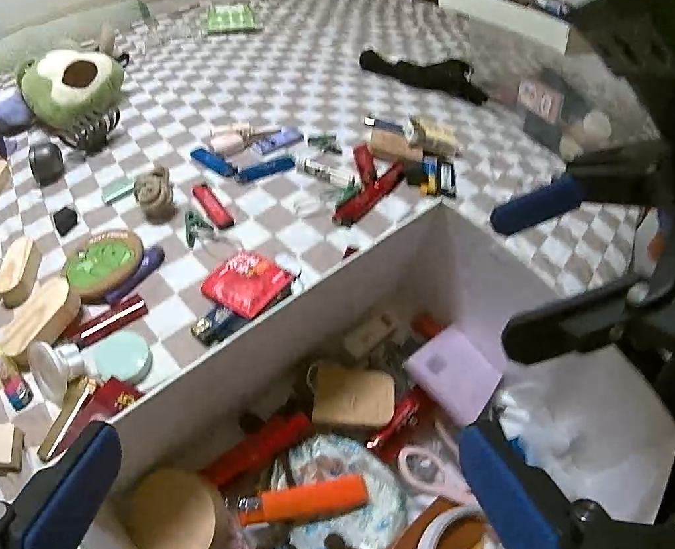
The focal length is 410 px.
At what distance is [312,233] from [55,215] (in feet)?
1.005

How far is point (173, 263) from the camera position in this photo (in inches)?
15.21

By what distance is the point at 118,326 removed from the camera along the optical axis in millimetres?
329

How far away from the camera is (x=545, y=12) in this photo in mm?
494

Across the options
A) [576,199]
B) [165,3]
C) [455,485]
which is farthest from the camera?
[165,3]

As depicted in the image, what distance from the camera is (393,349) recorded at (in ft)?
1.071

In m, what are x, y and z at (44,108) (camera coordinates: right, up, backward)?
(-0.457, 0.284, -0.495)

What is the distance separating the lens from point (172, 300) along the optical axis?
1.174 ft

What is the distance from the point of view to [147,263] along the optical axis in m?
0.373

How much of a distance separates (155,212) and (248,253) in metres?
0.126

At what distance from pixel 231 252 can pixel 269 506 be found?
0.259m

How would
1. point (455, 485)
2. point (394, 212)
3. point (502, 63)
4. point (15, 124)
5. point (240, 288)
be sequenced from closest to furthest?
point (455, 485) < point (240, 288) < point (394, 212) < point (15, 124) < point (502, 63)

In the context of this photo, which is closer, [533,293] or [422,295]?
[533,293]

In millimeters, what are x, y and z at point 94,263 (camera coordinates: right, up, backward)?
(-246, 16, -363)

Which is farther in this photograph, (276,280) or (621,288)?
(276,280)

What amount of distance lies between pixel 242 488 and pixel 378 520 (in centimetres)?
9.2

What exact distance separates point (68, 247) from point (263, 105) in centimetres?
38.9

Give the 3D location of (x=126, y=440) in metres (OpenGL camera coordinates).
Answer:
(-0.104, -0.082, -0.171)

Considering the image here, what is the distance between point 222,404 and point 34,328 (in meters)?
0.203

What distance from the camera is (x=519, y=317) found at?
12.4 centimetres

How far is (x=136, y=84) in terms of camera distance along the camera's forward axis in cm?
66.6

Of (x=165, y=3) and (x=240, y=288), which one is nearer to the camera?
(x=240, y=288)

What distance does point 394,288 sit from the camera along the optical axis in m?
0.343
